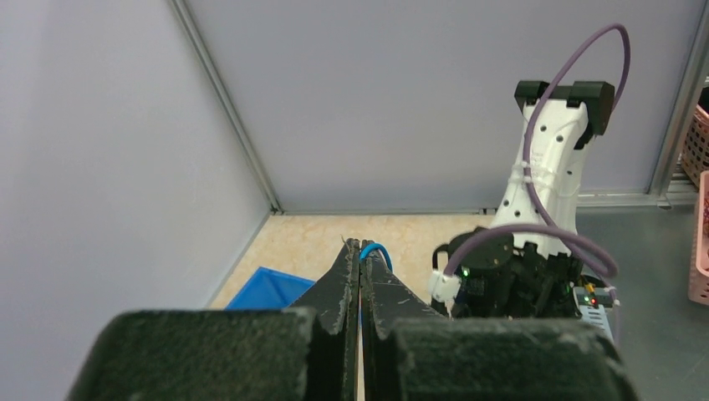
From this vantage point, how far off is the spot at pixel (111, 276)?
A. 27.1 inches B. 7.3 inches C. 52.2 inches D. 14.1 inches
A
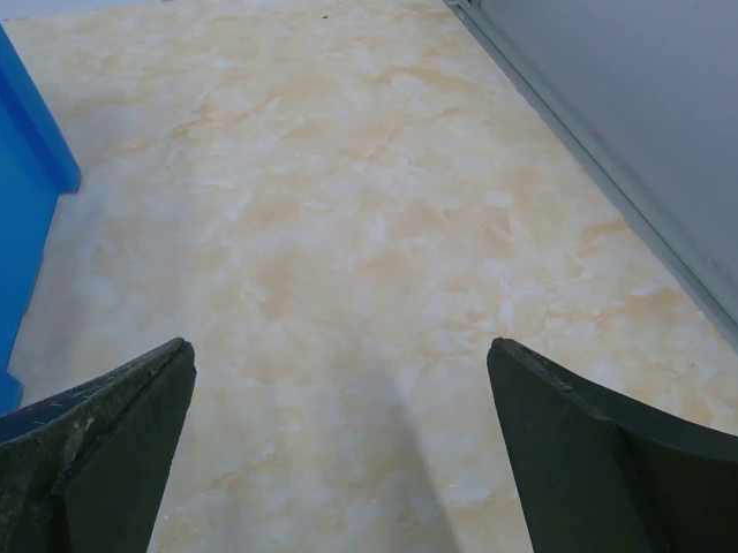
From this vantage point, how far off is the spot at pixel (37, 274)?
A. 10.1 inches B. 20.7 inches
A
